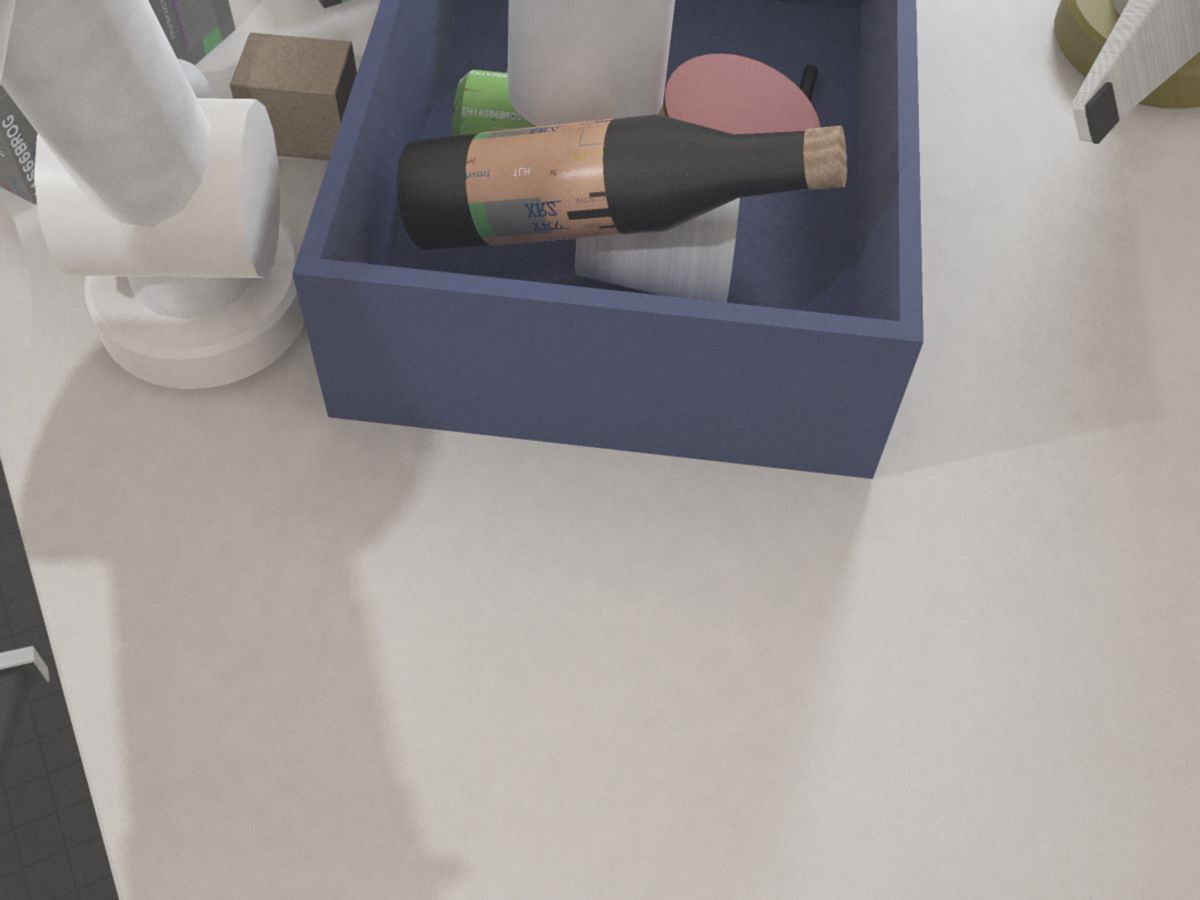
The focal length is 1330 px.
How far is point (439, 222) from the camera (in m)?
0.71
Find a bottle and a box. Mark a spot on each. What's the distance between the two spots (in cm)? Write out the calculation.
Bottle: at (598, 178), depth ≈ 67.4 cm
Box: at (298, 89), depth ≈ 79.8 cm
Offset in the image plane ≈ 19.6 cm
Depth offset = 79.8 - 67.4 = 12.4 cm
Straight-line distance = sqrt(offset in the image plane^2 + depth offset^2) = sqrt(19.6^2 + 12.4^2) = 23.2 cm
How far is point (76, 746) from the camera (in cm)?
156.7
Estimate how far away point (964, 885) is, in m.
0.60
